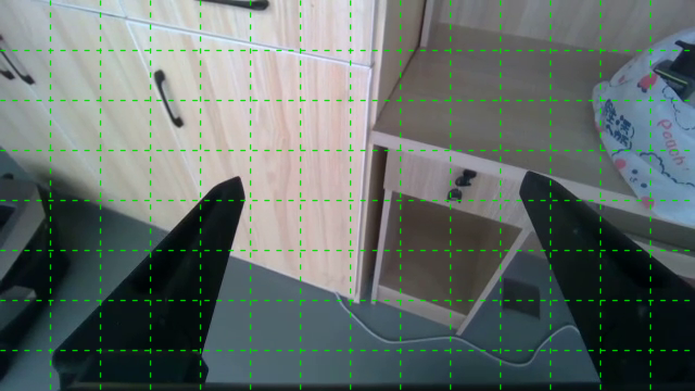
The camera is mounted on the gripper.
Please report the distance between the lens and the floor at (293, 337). About 101.5 centimetres.
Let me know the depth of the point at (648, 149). About 48.9 centimetres.
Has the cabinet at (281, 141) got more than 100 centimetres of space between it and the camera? No.
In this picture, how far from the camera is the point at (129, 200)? About 107.3 centimetres.
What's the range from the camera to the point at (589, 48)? About 74.2 centimetres.
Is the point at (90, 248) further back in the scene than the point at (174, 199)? Yes.
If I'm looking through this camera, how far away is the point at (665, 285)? About 7.9 centimetres.
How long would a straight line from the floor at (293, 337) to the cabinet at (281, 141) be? About 60.7 centimetres.
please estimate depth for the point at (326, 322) About 104.4 centimetres.
